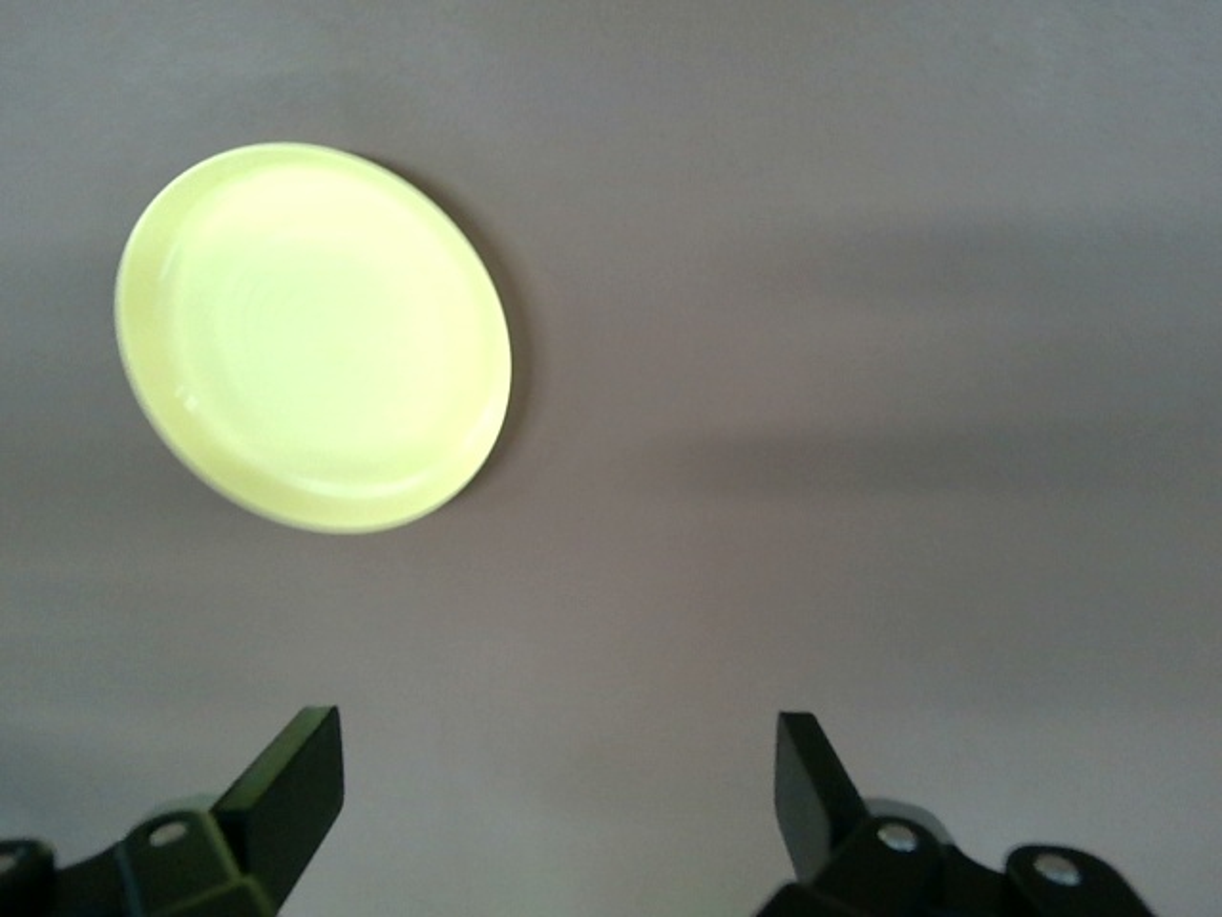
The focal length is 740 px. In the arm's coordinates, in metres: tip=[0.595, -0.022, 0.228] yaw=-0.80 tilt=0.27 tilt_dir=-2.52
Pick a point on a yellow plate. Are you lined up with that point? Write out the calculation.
Yellow plate: pixel (312, 319)
Spot straight below the gripper: (607, 410)
Offset right in the picture ≈ -0.142 m
Offset up in the picture ≈ 0.047 m
Picture right, in the arm's axes = (cos(yaw), sin(yaw)) = (cos(-0.80), sin(-0.80)) = (0.697, -0.717)
Picture up, in the arm's axes = (-sin(yaw), cos(yaw)) = (0.717, 0.697)
Move = offset right × picture right + offset up × picture up = -0.142 × (0.697, -0.717) + 0.047 × (0.717, 0.697) = (-0.065, 0.135) m
Target = tip + move = (0.595, -0.022) + (-0.065, 0.135) = (0.530, 0.113) m
Distance to move = √((-0.065)² + 0.135²) = 0.150 m
Lined up (within 0.02 m)? 0.150 ≥ 0.02, so no
